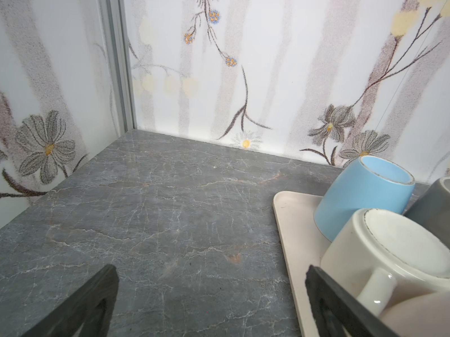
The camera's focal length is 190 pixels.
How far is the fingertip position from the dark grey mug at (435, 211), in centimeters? 24.9 centimeters.
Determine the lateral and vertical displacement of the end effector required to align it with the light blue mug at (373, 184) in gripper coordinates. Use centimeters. 18.4 centimeters to the right; 2.5 centimeters down.
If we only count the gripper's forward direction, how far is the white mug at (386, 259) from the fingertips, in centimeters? 4.5 centimeters.
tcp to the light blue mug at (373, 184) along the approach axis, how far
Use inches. 4.7 inches.
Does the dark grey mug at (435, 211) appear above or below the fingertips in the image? Above.
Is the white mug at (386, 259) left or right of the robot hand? Right.
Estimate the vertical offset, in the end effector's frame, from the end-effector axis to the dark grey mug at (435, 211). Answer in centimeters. 3.7 centimeters down.
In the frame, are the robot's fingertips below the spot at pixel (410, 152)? Yes.
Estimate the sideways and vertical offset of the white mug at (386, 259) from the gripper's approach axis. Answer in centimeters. 14.5 centimeters to the right; 4.7 centimeters down.
